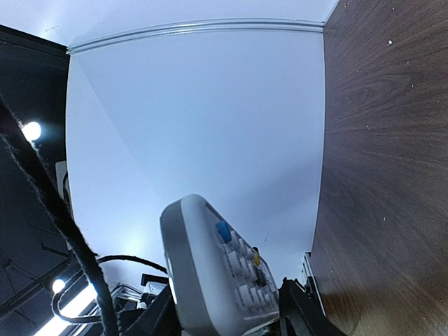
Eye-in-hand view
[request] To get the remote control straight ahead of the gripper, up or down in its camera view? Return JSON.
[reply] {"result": "up"}
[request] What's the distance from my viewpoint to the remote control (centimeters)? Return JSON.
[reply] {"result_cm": 6.9}
